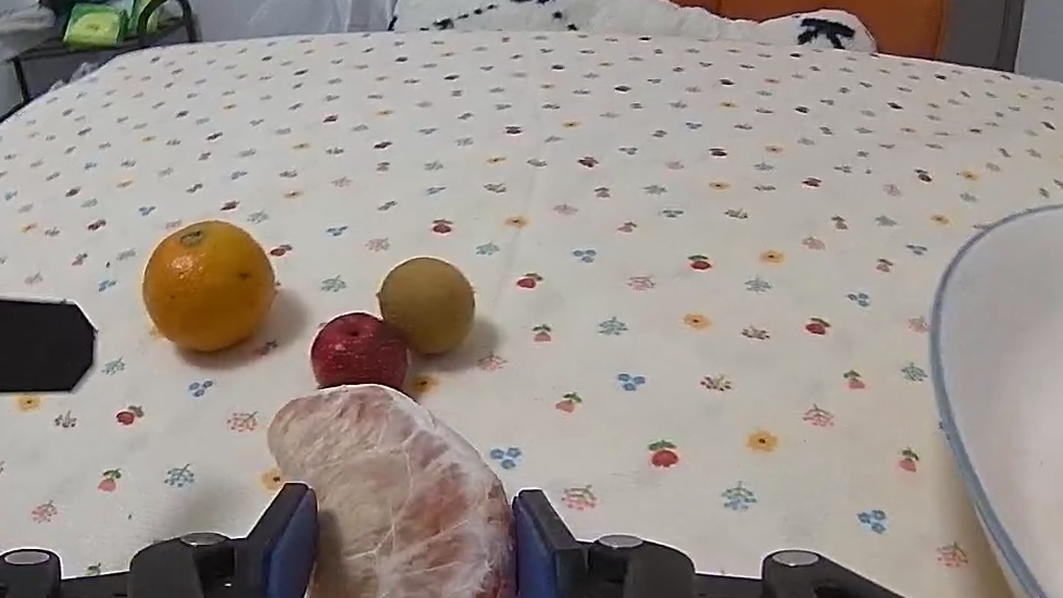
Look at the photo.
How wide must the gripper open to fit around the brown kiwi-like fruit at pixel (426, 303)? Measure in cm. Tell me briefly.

The brown kiwi-like fruit at pixel (426, 303) measures 3 centimeters across.

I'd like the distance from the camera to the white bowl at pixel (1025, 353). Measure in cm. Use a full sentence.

In camera coordinates, the white bowl at pixel (1025, 353) has a depth of 17 centimeters.

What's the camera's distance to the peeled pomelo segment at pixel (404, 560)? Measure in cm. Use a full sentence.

Measured from the camera, the peeled pomelo segment at pixel (404, 560) is 12 centimeters away.

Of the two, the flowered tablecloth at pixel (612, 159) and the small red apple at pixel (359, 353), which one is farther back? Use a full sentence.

Of the flowered tablecloth at pixel (612, 159) and the small red apple at pixel (359, 353), the one farther from the camera is the flowered tablecloth.

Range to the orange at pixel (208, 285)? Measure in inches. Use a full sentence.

The distance from the camera to the orange at pixel (208, 285) is 9 inches.

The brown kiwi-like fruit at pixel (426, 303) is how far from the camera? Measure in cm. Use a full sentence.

Relative to the camera, the brown kiwi-like fruit at pixel (426, 303) sits at a depth of 21 centimeters.

